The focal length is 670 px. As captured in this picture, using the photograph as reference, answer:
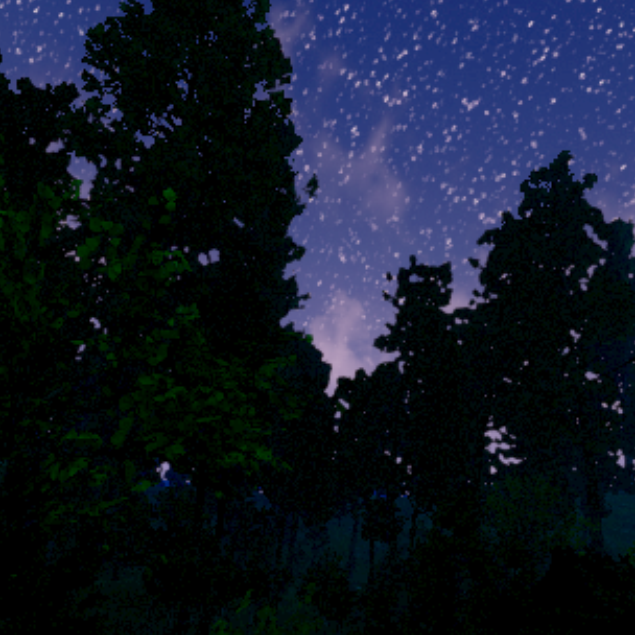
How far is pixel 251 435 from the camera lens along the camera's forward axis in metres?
12.5

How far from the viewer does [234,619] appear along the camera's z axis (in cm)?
6526

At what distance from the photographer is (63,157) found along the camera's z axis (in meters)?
53.1

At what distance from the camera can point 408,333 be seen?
6633 centimetres

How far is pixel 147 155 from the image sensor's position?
47.8 m

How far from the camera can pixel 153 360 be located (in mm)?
16769

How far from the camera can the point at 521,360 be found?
63.9m

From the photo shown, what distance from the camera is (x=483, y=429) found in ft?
210

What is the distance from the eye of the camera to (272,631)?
195 inches
